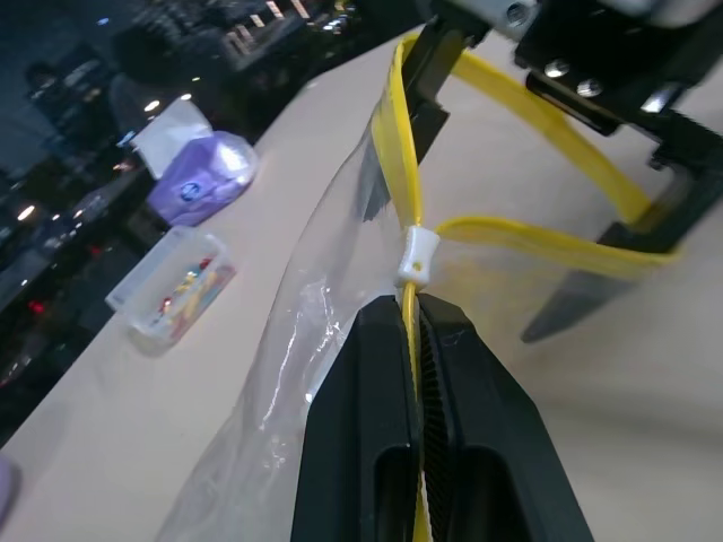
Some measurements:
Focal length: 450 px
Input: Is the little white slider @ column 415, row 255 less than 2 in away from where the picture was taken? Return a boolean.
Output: False
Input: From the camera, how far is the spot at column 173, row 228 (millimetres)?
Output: 537 mm
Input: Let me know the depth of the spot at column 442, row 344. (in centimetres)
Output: 7.4 cm
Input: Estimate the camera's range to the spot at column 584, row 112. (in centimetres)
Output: 13.9 cm
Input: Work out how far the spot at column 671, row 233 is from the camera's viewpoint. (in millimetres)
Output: 132 mm
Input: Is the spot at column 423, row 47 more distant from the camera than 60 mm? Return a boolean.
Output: True
